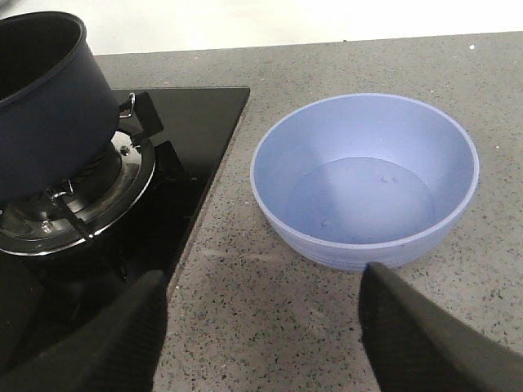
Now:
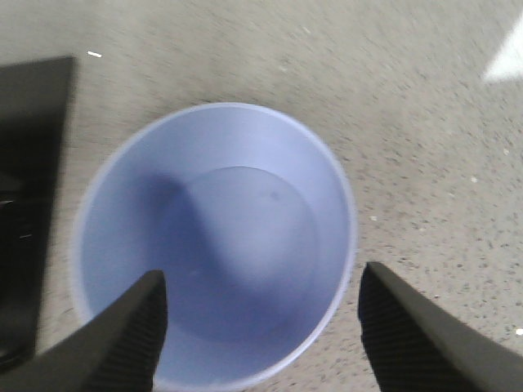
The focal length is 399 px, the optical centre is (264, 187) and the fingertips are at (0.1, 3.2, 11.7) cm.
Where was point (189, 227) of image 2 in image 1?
[323, 194]
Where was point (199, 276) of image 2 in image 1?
[330, 224]
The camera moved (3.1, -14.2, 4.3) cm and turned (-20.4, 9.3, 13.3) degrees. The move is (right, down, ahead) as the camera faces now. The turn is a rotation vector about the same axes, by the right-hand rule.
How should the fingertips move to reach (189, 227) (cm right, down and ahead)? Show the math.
Match in image 1: (323, 194)
Lens distortion: small
Corrected for the turn = (323, 194) rotated by (20.4, -9.3, -13.3) degrees = (242, 41)
Disparity in y = 41 - 227 = -186 px
Pixels from centre = 41 - 187 = -146 px
Depth = (focal length * move down - pixels from centre * move ahead) / disparity = (399 * (-14.2) - (-146) * 4.3) / (-186) = (-5665.8 - (-627.8)) / (-186) = -5038 / (-186) = 27.1 cm
Right of the camera = (x - centre x) * depth / focal length = (189 - 264) * 27.1 / 399 = -5.1 cm
Down from the camera = (y - centre y) * depth / focal length = (227 - 187) * 27.1 / 399 = 2.7 cm
From the fingertips = (right, down, depth) - fingertips = (-5.1, 2.7, 27.1) - (0.1, 3.2, 11.7) = (-5.2, -0.5, 15.4) cm
Between the fingers? no
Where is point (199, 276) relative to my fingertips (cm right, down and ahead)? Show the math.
Match in image 1: (330, 224)
Lens distortion: small
Corrected for the turn = (330, 224) rotated by (20.4, -9.3, -13.3) degrees = (256, 72)
Disparity in y = 72 - 276 = -204 px
Pixels from centre = 72 - 187 = -115 px
Depth = (focal length * move down - pixels from centre * move ahead) / disparity = (399 * (-14.2) - (-115) * 4.3) / (-204) = (-5665.8 - (-494.5)) / (-204) = -5171.3 / (-204) = 25.3 cm
Right of the camera = (x - centre x) * depth / focal length = (199 - 264) * 25.3 / 399 = -4.1 cm
Down from the camera = (y - centre y) * depth / focal length = (276 - 187) * 25.3 / 399 = 5.6 cm
From the fingertips = (right, down, depth) - fingertips = (-4.1, 5.6, 25.3) - (0.1, 3.2, 11.7) = (-4.2, 2.4, 13.6) cm
Between the fingers? no
